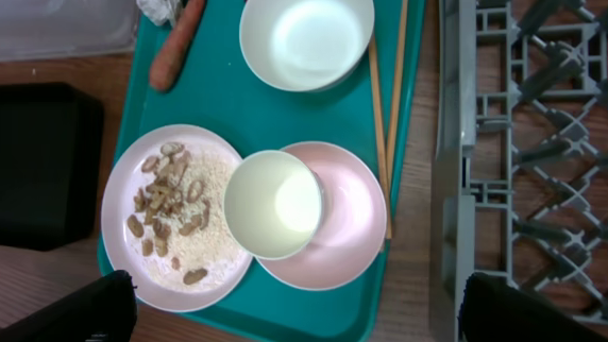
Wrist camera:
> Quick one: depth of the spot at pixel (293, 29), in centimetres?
33.4 cm
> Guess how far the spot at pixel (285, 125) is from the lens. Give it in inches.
13.3 in
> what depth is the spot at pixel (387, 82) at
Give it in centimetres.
31.4 cm
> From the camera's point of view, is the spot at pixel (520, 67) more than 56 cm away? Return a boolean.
False
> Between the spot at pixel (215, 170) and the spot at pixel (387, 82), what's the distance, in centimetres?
18.7 cm
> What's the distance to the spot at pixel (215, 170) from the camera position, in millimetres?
346 mm
